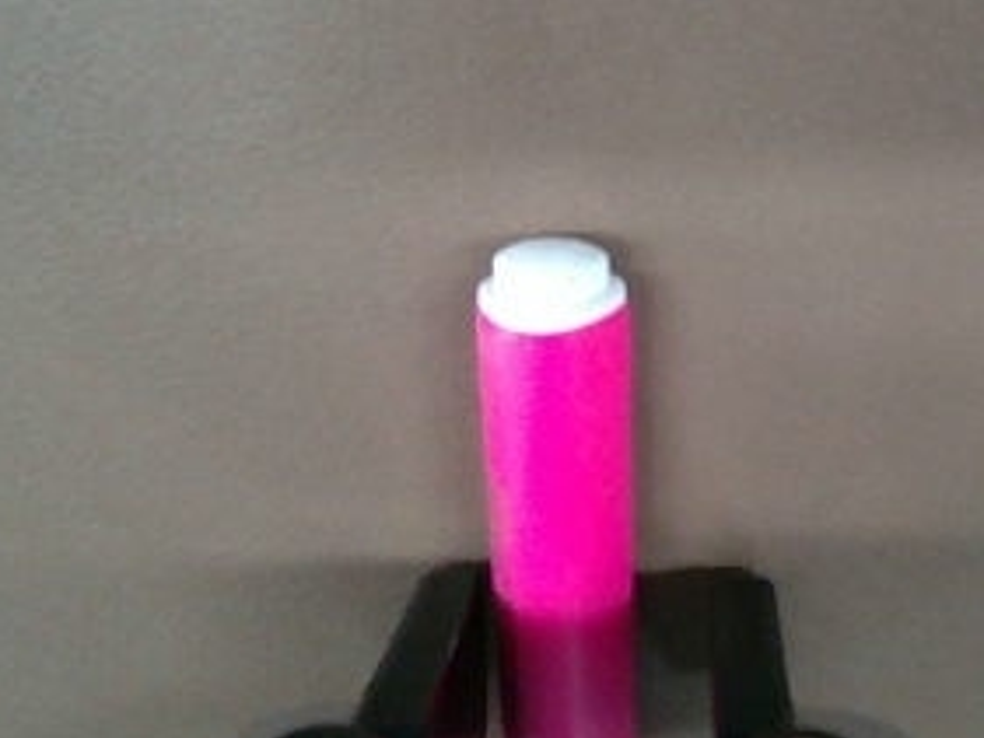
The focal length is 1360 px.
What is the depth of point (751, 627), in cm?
14.4
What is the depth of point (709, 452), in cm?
15.1
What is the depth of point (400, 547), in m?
0.154
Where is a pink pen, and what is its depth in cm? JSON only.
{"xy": [551, 306], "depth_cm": 13.2}
